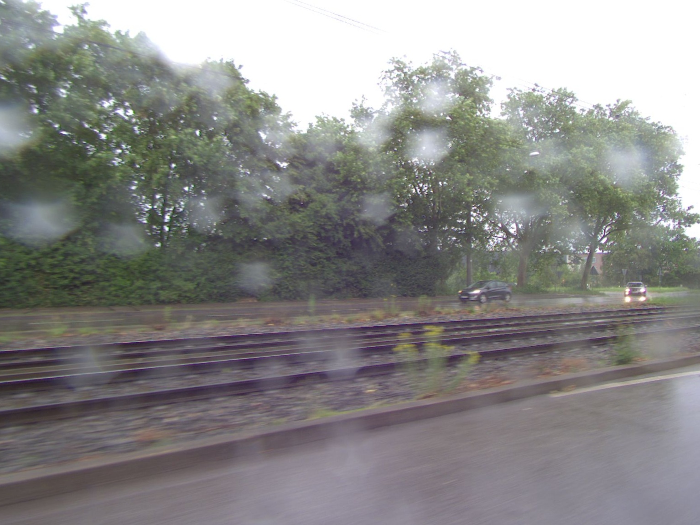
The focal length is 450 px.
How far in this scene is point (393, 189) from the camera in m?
29.7

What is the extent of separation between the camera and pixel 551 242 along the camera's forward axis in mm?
54754

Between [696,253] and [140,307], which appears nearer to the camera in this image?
[140,307]

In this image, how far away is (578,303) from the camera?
1994 centimetres

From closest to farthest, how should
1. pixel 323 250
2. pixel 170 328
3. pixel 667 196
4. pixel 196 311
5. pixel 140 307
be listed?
pixel 170 328
pixel 140 307
pixel 196 311
pixel 323 250
pixel 667 196

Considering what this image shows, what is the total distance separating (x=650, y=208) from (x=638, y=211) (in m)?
7.70

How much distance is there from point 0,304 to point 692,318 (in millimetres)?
27909

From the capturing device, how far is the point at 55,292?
2138 centimetres

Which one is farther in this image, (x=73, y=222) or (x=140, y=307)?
(x=73, y=222)

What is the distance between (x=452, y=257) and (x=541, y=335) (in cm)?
2589

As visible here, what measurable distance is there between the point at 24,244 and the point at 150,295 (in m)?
5.91

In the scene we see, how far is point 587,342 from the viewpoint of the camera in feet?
31.2

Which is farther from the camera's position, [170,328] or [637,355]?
[170,328]

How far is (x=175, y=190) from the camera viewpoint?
74.3ft

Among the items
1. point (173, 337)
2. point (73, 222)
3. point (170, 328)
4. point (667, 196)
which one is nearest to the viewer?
point (173, 337)

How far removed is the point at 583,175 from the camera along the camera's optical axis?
116ft

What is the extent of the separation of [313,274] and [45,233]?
47.6 ft

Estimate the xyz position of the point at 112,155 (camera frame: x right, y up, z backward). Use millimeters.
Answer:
(-11651, 5040, -22070)

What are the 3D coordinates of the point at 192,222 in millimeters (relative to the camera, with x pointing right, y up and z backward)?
(-8833, 2125, -25122)

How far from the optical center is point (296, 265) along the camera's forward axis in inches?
1125

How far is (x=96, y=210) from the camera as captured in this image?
23.0 metres

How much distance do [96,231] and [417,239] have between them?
20298 millimetres

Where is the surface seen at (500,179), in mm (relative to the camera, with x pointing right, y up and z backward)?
(11689, 6236, -34942)
